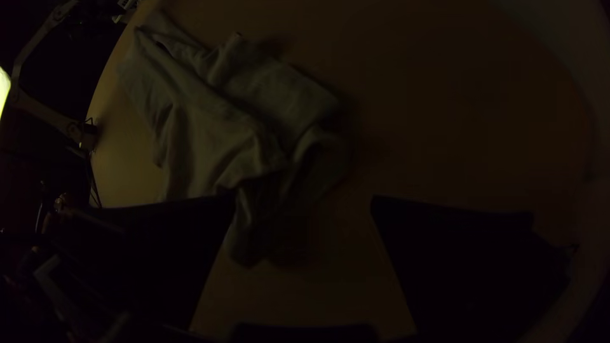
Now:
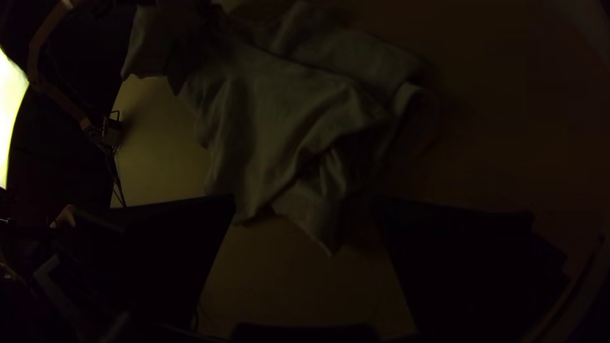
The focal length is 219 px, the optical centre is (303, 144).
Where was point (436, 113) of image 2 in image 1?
[341, 156]
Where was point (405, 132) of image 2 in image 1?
[309, 173]
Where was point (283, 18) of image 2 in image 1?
[220, 49]
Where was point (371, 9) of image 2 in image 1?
[302, 38]
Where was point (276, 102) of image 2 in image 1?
[206, 137]
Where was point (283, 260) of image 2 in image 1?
[220, 266]
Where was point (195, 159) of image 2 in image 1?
[153, 173]
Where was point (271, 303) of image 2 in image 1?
[215, 299]
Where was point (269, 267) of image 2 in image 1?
[211, 270]
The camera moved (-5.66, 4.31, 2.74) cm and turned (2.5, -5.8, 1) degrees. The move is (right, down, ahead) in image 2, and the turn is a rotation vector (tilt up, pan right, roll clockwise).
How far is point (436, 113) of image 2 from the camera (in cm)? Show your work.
In image 1: (341, 156)
Lens distortion: too large to triangulate
Depth by eye ≈ 15.2 cm
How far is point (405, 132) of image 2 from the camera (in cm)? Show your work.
In image 1: (309, 173)
Lens distortion: too large to triangulate
Depth by eye ≈ 16.2 cm
